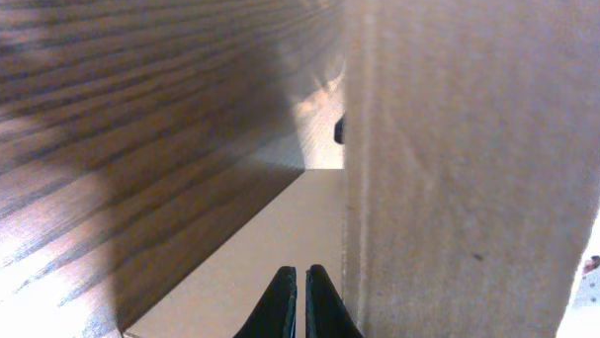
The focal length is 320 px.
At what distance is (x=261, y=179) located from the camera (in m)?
0.237

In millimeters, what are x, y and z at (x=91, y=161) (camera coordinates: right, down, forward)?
(-82, -3, 125)

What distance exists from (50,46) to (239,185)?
124 mm

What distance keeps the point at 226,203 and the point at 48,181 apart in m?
0.100

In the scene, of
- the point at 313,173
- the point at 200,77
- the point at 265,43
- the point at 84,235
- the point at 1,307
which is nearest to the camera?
the point at 1,307

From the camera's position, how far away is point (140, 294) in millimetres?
145

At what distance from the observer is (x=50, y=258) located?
0.113 m

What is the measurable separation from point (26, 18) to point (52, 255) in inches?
3.20

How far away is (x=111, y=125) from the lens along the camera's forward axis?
132 millimetres

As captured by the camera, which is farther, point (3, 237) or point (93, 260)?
point (93, 260)

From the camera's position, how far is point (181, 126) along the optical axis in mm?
167

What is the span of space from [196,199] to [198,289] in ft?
0.154

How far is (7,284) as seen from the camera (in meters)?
0.102

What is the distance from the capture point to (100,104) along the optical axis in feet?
0.421

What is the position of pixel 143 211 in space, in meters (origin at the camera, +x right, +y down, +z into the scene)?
(-0.072, 0.020, 0.147)

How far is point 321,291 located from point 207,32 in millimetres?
164

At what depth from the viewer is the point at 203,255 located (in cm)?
18.2

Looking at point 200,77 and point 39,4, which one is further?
point 200,77

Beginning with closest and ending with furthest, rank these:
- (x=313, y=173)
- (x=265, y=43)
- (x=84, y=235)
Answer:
(x=84, y=235)
(x=265, y=43)
(x=313, y=173)

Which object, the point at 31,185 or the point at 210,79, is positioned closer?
the point at 31,185

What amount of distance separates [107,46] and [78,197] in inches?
2.43

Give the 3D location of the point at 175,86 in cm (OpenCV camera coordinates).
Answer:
(-6.3, -4.2, 16.3)

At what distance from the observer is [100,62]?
128 mm
